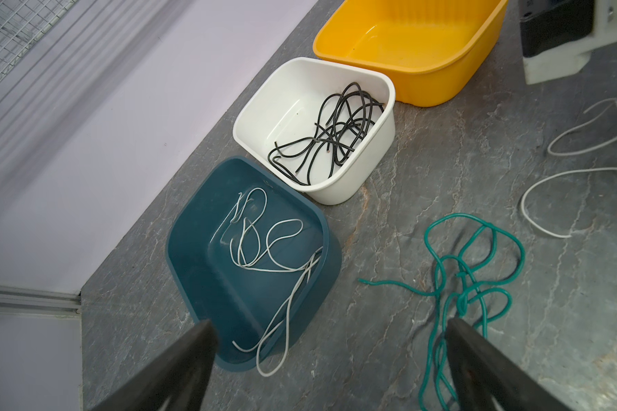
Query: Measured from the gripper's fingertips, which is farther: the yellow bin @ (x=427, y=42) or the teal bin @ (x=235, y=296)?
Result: yellow bin
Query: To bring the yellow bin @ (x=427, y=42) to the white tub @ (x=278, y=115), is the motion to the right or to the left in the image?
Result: left
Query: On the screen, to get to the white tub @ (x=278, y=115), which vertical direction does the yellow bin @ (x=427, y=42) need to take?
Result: down
